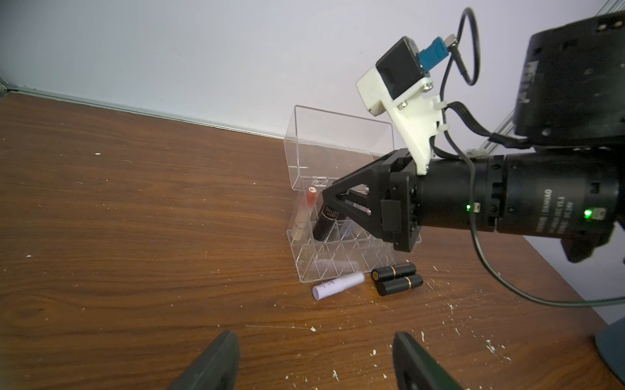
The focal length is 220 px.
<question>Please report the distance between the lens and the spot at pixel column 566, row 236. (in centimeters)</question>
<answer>It's 13.4 centimeters away.</answer>
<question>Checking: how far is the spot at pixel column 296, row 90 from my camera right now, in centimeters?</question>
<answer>It's about 51.7 centimeters away.</answer>
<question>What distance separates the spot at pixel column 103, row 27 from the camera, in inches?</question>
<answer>Maybe 15.2 inches.</answer>
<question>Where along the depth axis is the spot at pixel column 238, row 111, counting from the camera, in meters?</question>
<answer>0.526 meters.</answer>
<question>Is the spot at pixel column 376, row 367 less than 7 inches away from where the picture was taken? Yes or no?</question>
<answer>no</answer>
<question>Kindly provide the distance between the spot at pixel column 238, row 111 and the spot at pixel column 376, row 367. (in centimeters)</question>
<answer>54.1 centimeters</answer>
